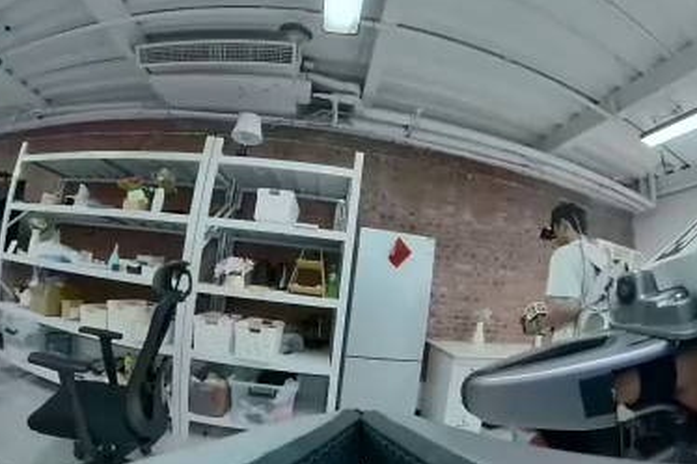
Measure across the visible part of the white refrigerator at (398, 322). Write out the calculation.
Actual span ≈ 51.5 cm
Endpoints: (349, 317), (425, 326)
Span in the image = sqrt((425 - 349)^2 + (326 - 317)^2) = 77 px
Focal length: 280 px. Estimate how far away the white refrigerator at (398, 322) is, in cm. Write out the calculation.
Distance = focal length * actual span / span in the image = 280 * 51.5 / 77 = 187.3 cm
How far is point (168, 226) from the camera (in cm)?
205.4
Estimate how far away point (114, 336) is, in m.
1.204
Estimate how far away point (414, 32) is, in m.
1.589
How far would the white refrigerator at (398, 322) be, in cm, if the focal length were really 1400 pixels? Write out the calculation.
Distance = focal length * actual span / span in the image = 1400 * 51.5 / 77 = 936.4 cm
